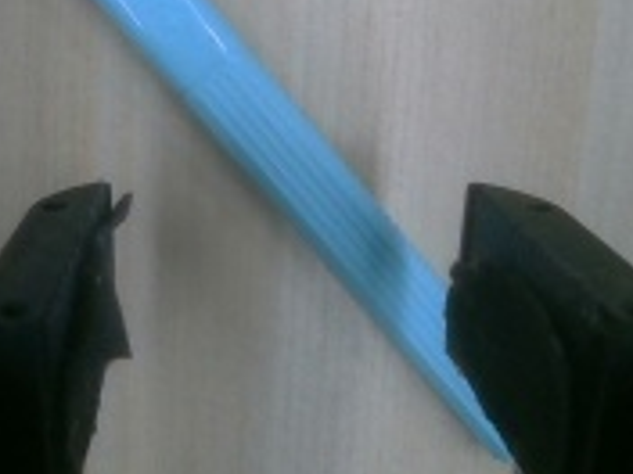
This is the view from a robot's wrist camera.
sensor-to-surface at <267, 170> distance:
0.116 m
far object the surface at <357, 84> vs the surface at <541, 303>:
The surface at <357, 84>
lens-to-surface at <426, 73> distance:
0.126 m
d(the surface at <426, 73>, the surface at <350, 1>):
0.017 m
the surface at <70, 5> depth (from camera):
0.109 m
